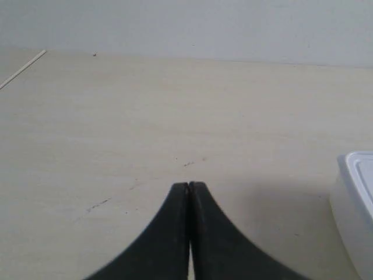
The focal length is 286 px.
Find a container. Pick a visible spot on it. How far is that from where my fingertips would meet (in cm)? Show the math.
Where the fingertips would meet: pixel (189, 203), depth ≈ 12.0 cm
Container: pixel (355, 204), depth ≈ 26.2 cm
Forward = object depth - fingertip depth = 26.2 - 12.0 = 14.2 cm
Right of the fingertips ≈ 15.2 cm
Down from the fingertips ≈ 3.8 cm
Total distance = √(forward² + right² + down²) = √(14.2² + 15.2² + 3.8²) = 21.1 cm
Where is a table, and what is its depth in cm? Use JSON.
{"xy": [146, 116], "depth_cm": 47.2}
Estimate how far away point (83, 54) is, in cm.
67.7
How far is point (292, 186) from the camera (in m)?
0.355
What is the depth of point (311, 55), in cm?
65.4
